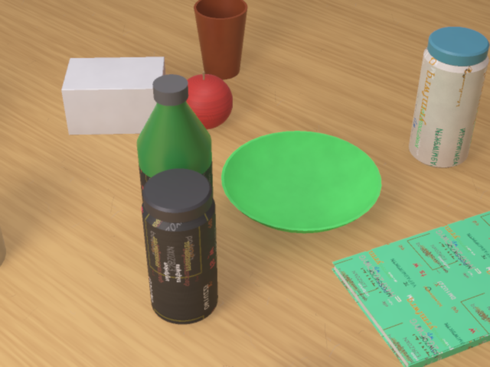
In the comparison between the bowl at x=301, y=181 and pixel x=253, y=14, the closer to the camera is the bowl at x=301, y=181.
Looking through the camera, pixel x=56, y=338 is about 72 cm away.
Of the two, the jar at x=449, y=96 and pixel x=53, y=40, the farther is pixel x=53, y=40.
